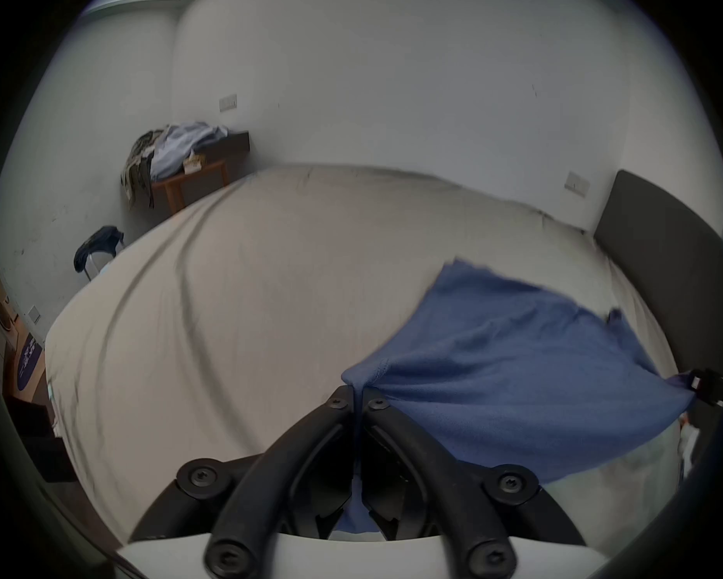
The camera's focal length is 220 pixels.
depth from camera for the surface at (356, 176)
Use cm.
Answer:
I'd say 91.4 cm.
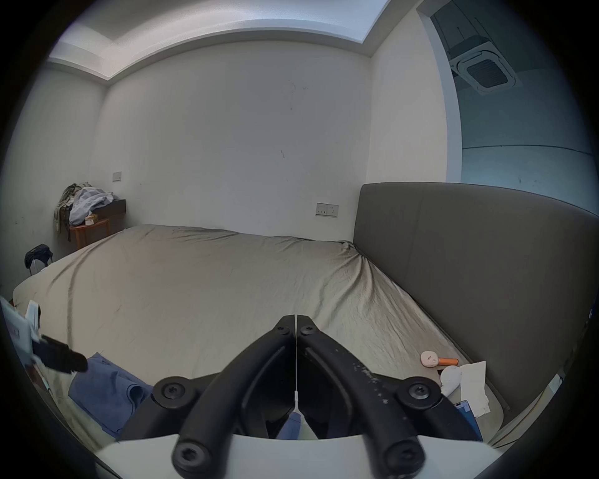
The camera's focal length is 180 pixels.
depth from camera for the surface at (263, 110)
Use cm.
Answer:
I'd say 112.3 cm.
